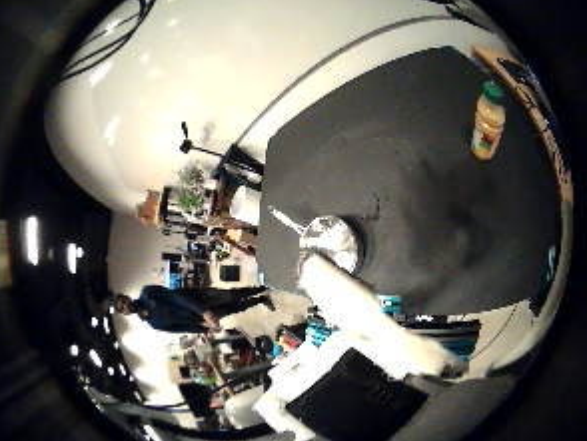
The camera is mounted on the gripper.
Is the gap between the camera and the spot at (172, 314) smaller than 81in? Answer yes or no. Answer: yes
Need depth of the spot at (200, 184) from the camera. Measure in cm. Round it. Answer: 129cm
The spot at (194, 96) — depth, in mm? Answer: 601mm
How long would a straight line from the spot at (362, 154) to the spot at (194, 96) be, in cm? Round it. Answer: 94cm
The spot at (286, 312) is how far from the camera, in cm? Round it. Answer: 163cm
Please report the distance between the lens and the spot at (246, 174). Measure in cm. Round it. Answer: 142cm
